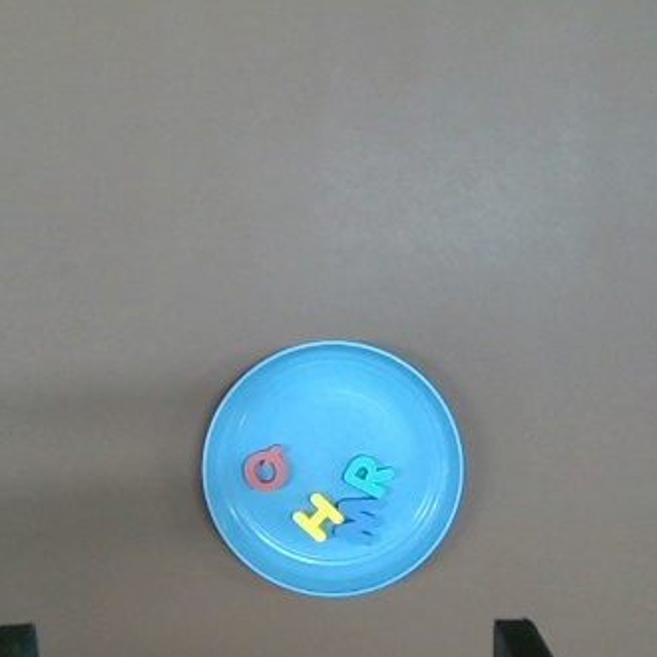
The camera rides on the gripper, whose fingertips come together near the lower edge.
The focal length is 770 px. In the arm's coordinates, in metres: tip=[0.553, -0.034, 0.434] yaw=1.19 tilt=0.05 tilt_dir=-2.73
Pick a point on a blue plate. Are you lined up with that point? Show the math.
Blue plate: pixel (335, 462)
Going straight down, the gripper lands at: (318, 382)
Error right in the image ~ 0.013 m
Error up in the image ~ -0.064 m
Image right, in the arm's axes = (cos(yaw), sin(yaw)) = (cos(1.19), sin(1.19)) = (0.372, 0.928)
Image up, in the arm's axes = (-sin(yaw), cos(yaw)) = (-0.928, 0.372)
Move = error right * image right + error up * image up = 0.013 * (0.372, 0.928) + (-0.064) * (-0.928, 0.372) = (0.064, -0.012) m
Target = tip + move = (0.553, -0.034) + (0.064, -0.012) = (0.617, -0.046) m
Distance to move = sqrt(0.064**2 + (-0.012)**2) = 0.065 m
Lined up (within 0.02 m)? 0.065 >= 0.02, so no
